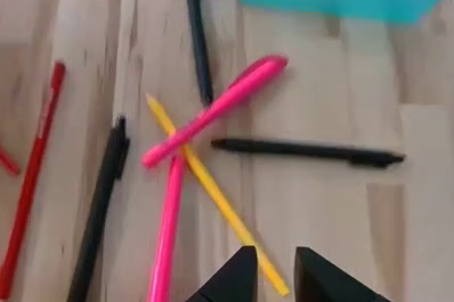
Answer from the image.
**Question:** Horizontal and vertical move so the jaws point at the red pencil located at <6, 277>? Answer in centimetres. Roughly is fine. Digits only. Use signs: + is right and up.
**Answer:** (-15, -6)

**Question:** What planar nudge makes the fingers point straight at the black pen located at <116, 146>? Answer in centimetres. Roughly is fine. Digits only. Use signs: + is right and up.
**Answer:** (-10, 1)

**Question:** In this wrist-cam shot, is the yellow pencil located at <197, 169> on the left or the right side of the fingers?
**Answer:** left

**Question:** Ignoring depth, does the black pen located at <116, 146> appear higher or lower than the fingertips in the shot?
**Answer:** higher

